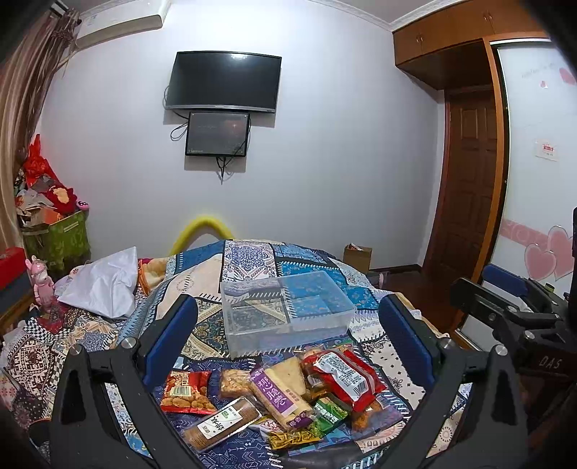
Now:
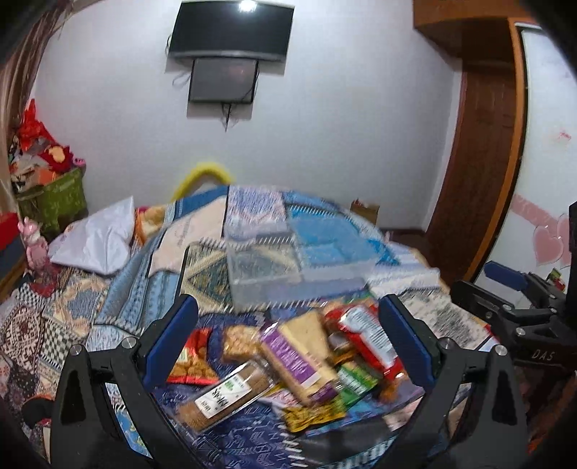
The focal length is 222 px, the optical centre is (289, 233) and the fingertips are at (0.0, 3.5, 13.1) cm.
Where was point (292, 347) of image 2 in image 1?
[275, 385]
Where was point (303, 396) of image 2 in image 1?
[283, 423]
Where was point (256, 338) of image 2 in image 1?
[247, 379]
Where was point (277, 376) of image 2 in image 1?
[264, 409]
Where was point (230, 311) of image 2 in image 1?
[227, 357]
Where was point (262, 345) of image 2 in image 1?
[252, 384]
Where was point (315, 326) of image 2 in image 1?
[296, 369]
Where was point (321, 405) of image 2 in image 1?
[298, 430]
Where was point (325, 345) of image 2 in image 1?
[303, 383]
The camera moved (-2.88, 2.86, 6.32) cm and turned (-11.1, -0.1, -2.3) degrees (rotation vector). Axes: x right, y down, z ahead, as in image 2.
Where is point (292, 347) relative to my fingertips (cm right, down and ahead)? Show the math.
Match in image 1: (275, 385)
Lens distortion: too large to triangulate
Estimated depth ≈ 21.8 cm
Right of the camera ≈ 0.4 cm
Down from the camera ≈ 12.4 cm
From the fingertips = (right, down, depth) − fingertips = (0.4, 12.4, 21.8) − (0.0, 3.5, 13.1) = (0.4, 8.9, 8.7) cm
Would closing now pinch that exact spot? no
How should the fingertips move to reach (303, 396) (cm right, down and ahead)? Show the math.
Match in image 1: (283, 423)
Lens distortion: too large to triangulate
Estimated depth ≈ 17.4 cm
Right of the camera ≈ 1.4 cm
Down from the camera ≈ 16.0 cm
From the fingertips = (right, down, depth) − fingertips = (1.4, 16.0, 17.4) − (0.0, 3.5, 13.1) = (1.4, 12.5, 4.3) cm
Would closing now pinch that exact spot? no
